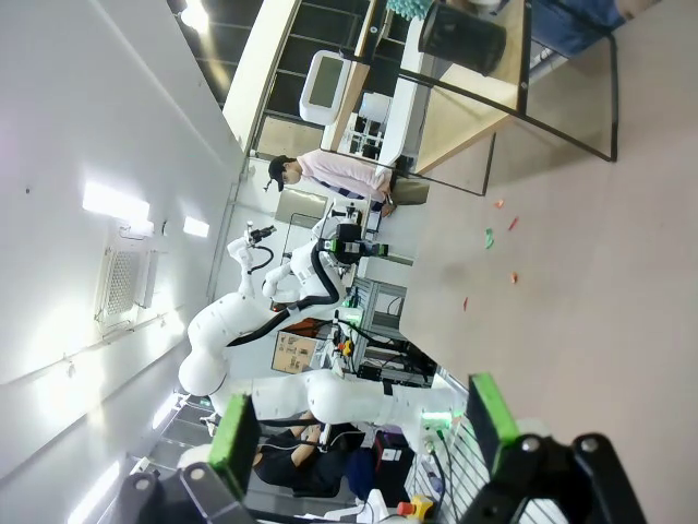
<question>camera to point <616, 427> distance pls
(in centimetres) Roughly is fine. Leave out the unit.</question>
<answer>36</answer>
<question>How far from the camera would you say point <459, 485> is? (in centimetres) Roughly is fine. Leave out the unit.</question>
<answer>81</answer>
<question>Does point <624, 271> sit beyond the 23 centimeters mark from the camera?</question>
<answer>yes</answer>
